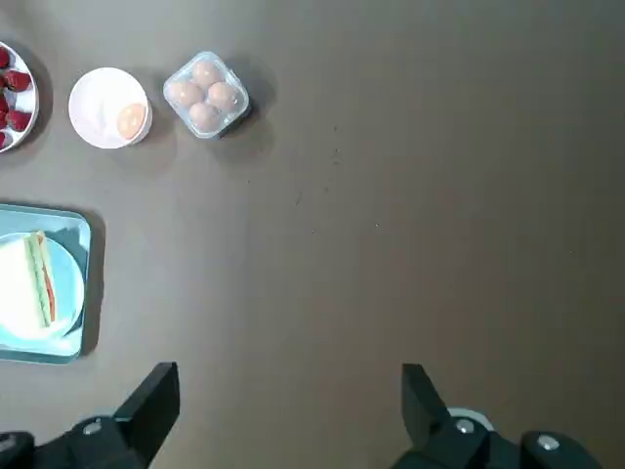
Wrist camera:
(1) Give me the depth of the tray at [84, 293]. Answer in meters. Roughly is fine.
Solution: About 0.60 m
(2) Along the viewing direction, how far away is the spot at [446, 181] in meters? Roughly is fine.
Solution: About 0.61 m
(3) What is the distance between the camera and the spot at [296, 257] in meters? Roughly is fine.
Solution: About 0.61 m
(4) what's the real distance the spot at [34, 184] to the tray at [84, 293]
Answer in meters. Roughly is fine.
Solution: About 0.20 m
